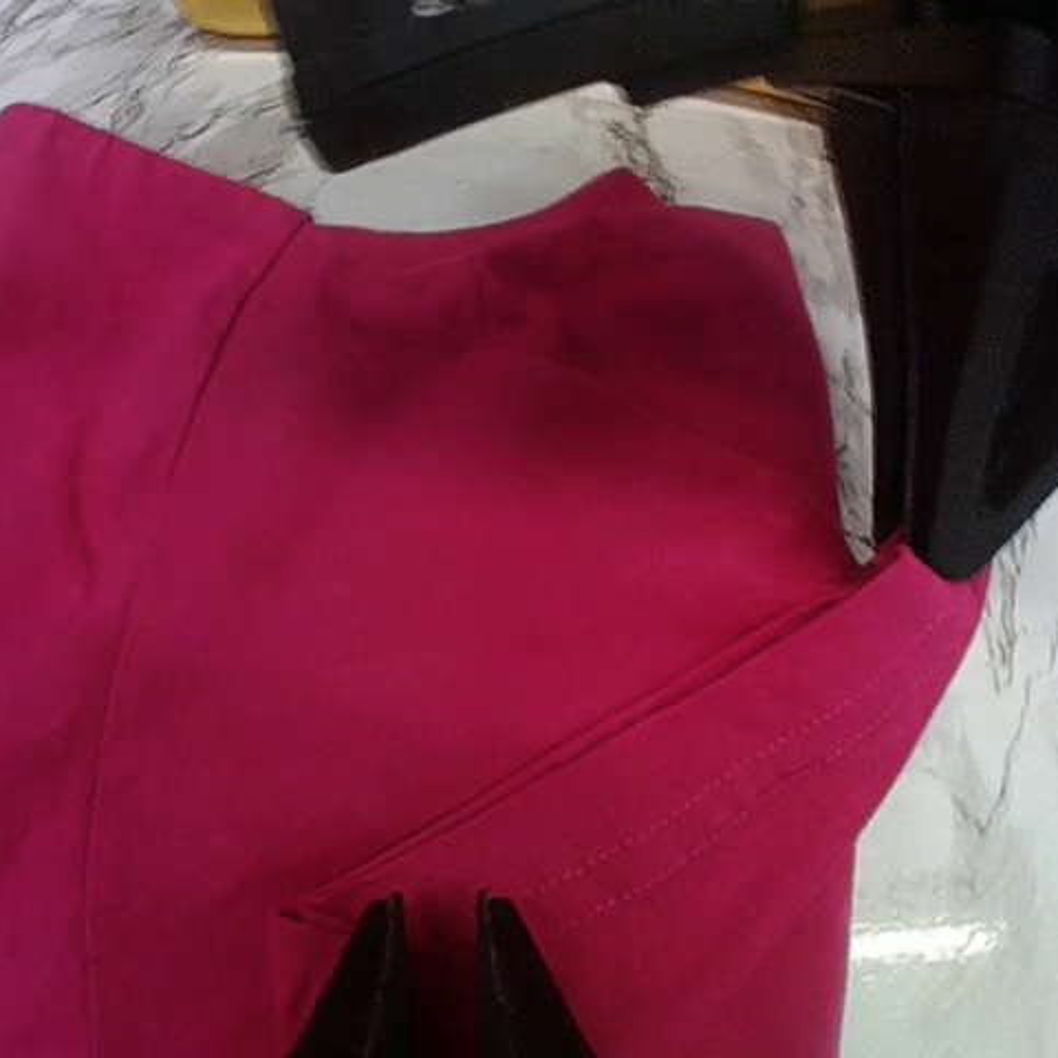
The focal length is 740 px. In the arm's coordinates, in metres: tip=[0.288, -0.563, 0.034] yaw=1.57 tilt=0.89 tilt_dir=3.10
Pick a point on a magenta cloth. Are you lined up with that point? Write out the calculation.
Magenta cloth: pixel (261, 571)
Spot straight below the gripper: (440, 928)
Error right in the image ≈ -0.029 m
Error up in the image ≈ 0.057 m
Image right, in the arm's axes = (cos(yaw), sin(yaw)) = (cos(1.57), sin(1.57)) = (0.001, 1.000)
Image up, in the arm's axes = (-sin(yaw), cos(yaw)) = (-1.000, 0.001)
Move = error right × image right + error up × image up = -0.029 × (0.001, 1.000) + 0.057 × (-1.000, 0.001) = (-0.057, -0.029) m
Goal = tip + move = (0.288, -0.563) + (-0.057, -0.029) = (0.231, -0.592) m
Length of the move = √((-0.057)² + (-0.029)²) = 0.064 m
Lined up (within 0.02 m)? 0.064 ≥ 0.02, so no
